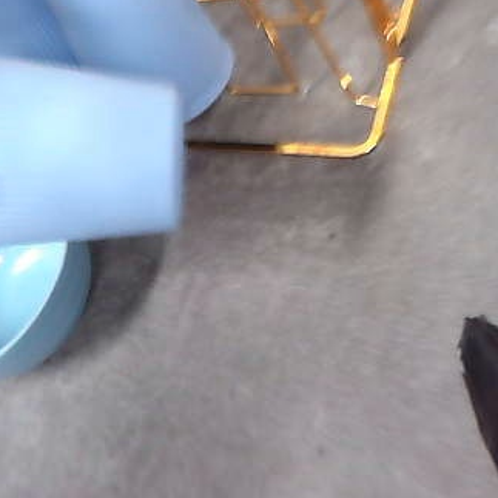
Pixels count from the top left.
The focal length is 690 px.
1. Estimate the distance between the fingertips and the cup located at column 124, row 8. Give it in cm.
It measures 24.3 centimeters.
